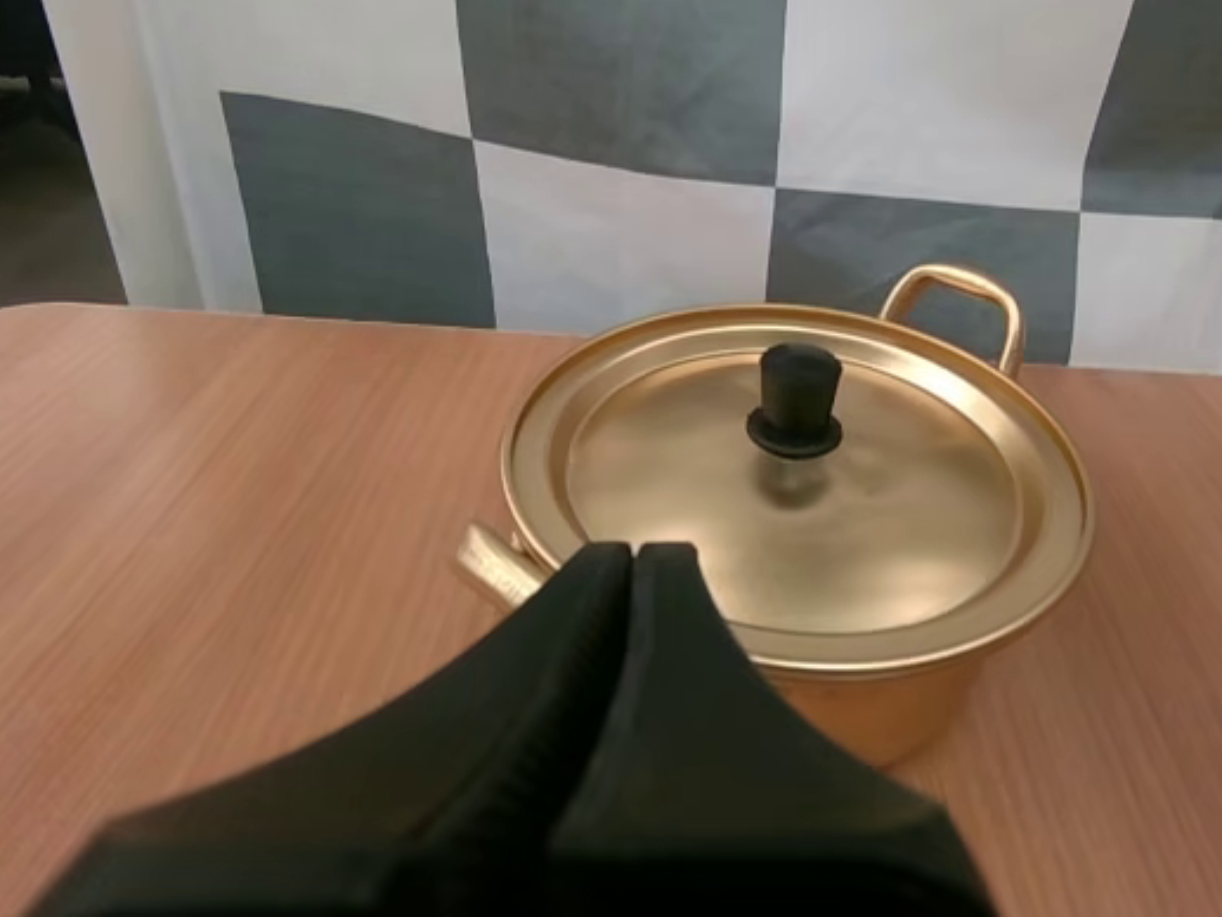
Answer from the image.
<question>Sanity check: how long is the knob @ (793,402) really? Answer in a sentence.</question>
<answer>The physical length of the knob @ (793,402) comes to roughly 33 mm.</answer>
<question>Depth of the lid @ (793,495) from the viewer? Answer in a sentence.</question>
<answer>The lid @ (793,495) has a depth from the camera of 248 mm.</answer>
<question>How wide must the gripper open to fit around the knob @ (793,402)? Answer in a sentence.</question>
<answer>Measured across, the knob @ (793,402) comes to 21 mm.</answer>
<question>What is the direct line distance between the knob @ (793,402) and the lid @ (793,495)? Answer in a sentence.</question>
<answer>The vector from the knob @ (793,402) to the lid @ (793,495) has a length of 26 mm.</answer>
